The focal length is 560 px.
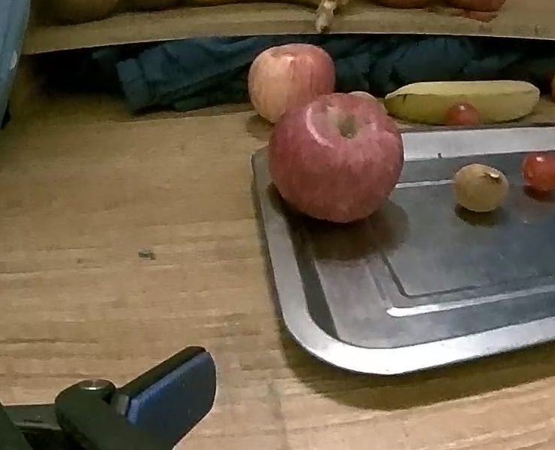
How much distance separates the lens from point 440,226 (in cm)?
27.3

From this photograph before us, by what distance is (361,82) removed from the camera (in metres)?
0.438

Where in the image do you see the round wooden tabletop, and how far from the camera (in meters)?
(75, 240), 0.274 meters

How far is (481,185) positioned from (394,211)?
0.047m

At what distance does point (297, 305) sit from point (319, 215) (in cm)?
6.9

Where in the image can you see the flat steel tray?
(542,308)

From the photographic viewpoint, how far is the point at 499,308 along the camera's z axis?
0.712 feet

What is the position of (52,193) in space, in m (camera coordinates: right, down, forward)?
(-0.137, -0.018, 0.321)

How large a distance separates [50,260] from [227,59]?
0.734ft

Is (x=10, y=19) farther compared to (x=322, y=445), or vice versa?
(x=10, y=19)

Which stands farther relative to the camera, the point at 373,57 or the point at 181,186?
the point at 373,57

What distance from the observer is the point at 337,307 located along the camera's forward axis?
224 mm

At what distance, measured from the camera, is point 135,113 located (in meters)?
0.433

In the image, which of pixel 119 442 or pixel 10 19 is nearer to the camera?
pixel 119 442

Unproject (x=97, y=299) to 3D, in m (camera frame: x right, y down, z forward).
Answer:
(-0.078, 0.032, 0.234)

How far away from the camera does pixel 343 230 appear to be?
0.899 feet

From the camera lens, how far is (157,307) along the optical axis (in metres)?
0.229

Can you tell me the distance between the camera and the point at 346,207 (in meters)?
0.260

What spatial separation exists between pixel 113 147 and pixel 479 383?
28.5cm
